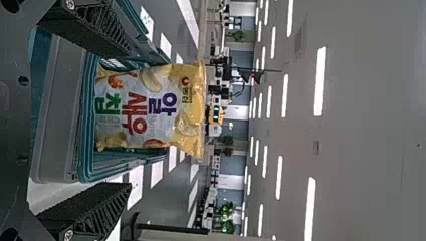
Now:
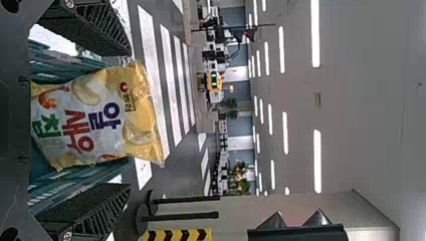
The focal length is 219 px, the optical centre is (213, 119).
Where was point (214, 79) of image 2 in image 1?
[216, 113]
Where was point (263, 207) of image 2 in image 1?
out of view
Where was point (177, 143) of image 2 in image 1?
[170, 169]
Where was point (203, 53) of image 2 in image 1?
[209, 87]
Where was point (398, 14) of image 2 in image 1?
[398, 79]
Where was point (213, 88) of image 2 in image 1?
[214, 122]
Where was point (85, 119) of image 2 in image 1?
[145, 103]
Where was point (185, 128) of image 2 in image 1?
[180, 155]
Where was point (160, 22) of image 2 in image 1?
[177, 51]
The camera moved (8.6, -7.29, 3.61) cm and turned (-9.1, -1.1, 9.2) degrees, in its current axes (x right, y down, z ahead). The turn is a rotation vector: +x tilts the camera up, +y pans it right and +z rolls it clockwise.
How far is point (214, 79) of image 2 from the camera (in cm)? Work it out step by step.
In image 1: (216, 113)
Lens distortion: small
Without the rotation = (216, 113) rotated by (9.1, 1.1, -9.2) degrees = (216, 77)
Shift in x = 216 - 214 = 2 px, too small to triangulate
Depth by eye ≈ 696.4 cm
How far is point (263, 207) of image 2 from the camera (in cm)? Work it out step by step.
In image 1: out of view, so can't triangulate
Depth by eye ≈ 276.6 cm
